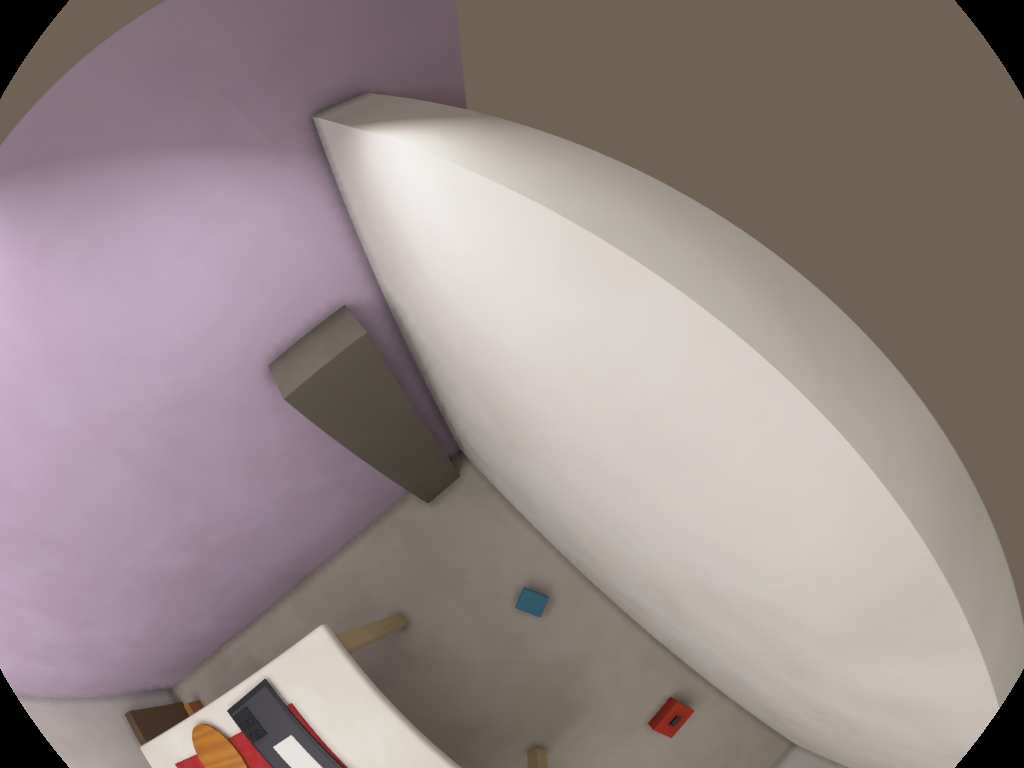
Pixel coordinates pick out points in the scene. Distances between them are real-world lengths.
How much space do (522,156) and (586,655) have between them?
1.803 m

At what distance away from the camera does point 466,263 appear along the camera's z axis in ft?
1.116

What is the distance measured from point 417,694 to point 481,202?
191.8 cm

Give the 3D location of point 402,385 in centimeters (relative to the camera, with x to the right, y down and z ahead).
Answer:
(-34.1, 0.5, 106.4)

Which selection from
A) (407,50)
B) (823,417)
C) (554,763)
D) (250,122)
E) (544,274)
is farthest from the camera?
(554,763)

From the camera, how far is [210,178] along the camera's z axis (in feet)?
1.057

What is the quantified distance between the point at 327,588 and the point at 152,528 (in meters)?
1.106

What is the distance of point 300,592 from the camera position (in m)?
1.405

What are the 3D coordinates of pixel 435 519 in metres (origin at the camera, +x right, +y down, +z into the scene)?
(-0.374, 0.663, 1.616)

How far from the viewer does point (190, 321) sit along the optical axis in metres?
0.433

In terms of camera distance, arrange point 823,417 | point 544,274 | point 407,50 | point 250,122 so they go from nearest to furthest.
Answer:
point 823,417 → point 544,274 → point 250,122 → point 407,50

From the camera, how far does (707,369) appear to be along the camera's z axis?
7.29 inches

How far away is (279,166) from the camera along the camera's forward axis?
0.399m

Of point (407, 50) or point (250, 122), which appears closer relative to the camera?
point (250, 122)

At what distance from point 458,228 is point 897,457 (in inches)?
15.06

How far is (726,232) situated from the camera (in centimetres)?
19.4

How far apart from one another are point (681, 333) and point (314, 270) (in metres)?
0.656

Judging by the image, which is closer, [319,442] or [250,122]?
[250,122]

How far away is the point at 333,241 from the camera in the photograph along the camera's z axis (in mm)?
578

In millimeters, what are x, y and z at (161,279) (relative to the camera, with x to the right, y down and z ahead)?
(-560, -167, 347)

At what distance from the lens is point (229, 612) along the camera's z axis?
1.052 m

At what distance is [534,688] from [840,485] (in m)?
1.720

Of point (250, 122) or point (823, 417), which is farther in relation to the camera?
point (250, 122)
